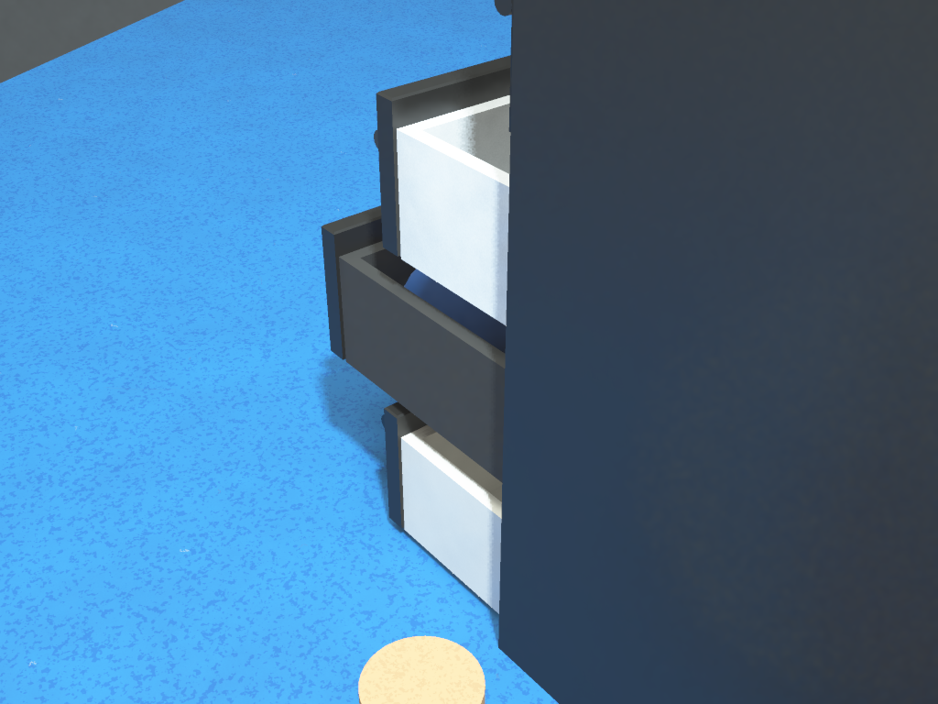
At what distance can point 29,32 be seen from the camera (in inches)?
107.53

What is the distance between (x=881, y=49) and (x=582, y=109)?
0.12 m

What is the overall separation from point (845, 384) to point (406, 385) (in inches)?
11.05

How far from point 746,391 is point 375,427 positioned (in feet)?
1.28

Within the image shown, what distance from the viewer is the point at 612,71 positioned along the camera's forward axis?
372 millimetres

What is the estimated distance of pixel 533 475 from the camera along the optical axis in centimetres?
49.6

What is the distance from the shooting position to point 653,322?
400 mm

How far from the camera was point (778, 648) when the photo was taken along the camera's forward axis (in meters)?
0.41

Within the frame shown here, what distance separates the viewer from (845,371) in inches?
13.38

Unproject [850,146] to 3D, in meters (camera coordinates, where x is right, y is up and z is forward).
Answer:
(0.104, 0.056, 0.311)

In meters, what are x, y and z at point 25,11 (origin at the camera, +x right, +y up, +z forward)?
(-1.055, 0.809, 2.703)

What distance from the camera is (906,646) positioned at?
0.36m

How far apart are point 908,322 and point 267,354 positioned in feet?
1.82

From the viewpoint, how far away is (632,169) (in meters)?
0.38

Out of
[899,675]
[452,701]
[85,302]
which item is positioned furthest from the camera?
[85,302]

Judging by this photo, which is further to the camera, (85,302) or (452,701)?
(85,302)

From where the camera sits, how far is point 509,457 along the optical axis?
0.51m

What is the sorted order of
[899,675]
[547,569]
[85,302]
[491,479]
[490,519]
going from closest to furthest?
1. [899,675]
2. [547,569]
3. [490,519]
4. [491,479]
5. [85,302]

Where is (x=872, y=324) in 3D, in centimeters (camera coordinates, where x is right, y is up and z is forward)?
(11.6, 0.8, 32.6)

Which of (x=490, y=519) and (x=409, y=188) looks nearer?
(x=409, y=188)

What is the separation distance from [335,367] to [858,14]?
0.54 m

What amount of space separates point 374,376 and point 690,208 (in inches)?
10.85
